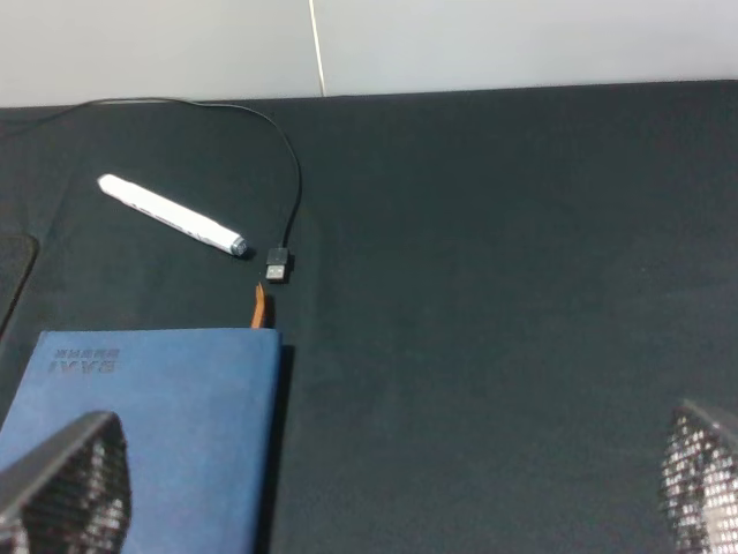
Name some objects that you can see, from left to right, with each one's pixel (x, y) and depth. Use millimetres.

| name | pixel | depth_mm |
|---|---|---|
| black mouse pad | [17, 253] | 544 |
| blue notebook | [194, 407] | 415 |
| white marker pen | [201, 227] | 532 |
| black USB cable | [278, 257] | 512 |

